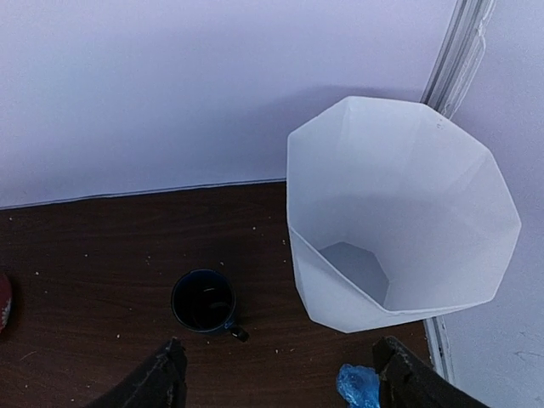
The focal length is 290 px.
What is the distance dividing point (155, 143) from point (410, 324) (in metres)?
0.535

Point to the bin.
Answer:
(340,293)

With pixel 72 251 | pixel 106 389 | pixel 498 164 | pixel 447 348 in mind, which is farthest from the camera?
pixel 72 251

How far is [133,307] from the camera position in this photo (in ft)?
1.410

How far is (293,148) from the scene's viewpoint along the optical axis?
9.77 inches

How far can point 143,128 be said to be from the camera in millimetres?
434

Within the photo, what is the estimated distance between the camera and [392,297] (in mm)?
421

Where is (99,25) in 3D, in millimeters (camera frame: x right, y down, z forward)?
(-230, -230, 278)

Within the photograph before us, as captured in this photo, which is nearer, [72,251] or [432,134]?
[432,134]

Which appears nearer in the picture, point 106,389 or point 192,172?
point 106,389

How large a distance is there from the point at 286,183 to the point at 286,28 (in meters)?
0.308

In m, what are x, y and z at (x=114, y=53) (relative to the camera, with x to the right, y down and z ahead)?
(-0.222, -0.204, 0.317)

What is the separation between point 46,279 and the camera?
0.443 metres

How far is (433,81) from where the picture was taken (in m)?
0.395

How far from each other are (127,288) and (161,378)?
44.7 cm

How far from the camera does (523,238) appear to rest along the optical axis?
270 mm

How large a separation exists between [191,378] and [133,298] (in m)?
0.169

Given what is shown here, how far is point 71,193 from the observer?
540 mm
